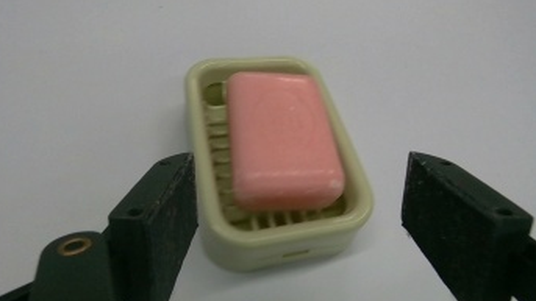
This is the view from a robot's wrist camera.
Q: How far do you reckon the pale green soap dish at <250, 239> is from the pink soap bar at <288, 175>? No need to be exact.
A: Around 3 cm, point to point.
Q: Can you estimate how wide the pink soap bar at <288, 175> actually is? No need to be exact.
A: I'd say 5 cm.
